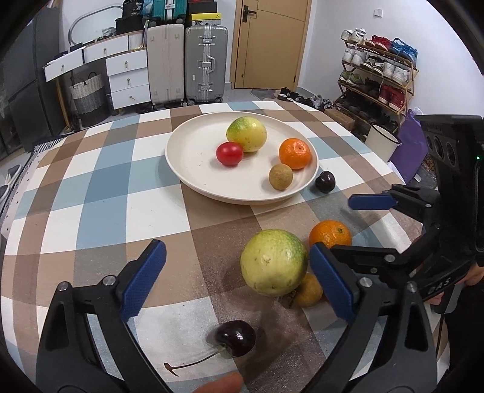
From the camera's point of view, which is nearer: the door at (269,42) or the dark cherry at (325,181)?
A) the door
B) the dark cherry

B

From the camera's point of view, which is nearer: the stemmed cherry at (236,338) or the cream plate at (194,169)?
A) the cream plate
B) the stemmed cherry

B

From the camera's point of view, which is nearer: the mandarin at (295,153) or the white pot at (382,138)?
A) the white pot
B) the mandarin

B

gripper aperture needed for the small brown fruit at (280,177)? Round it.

3 cm

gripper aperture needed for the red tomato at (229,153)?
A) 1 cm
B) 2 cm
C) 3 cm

C

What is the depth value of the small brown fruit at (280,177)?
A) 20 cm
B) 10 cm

A

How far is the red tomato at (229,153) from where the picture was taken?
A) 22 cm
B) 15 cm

A

